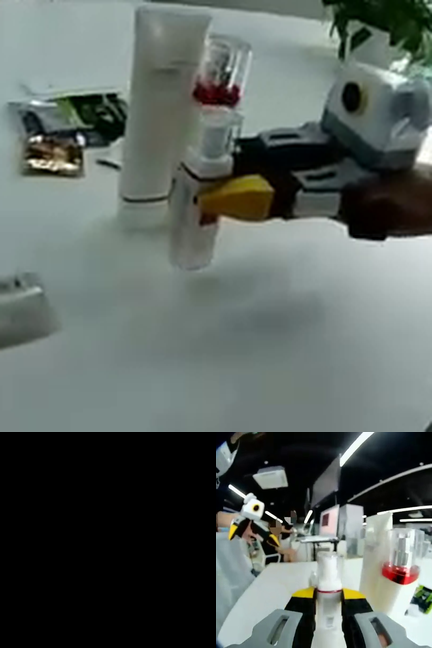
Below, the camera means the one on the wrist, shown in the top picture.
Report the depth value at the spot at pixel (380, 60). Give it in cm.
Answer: 103.4 cm
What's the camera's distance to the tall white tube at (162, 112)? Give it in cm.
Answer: 31.9 cm
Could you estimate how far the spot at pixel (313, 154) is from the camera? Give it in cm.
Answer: 33.4 cm
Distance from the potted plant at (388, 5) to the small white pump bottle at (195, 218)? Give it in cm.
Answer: 92.1 cm
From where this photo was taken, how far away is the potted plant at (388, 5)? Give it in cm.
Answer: 94.5 cm
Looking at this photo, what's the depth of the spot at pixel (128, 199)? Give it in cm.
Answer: 36.0 cm
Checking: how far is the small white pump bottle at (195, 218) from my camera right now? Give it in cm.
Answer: 30.8 cm
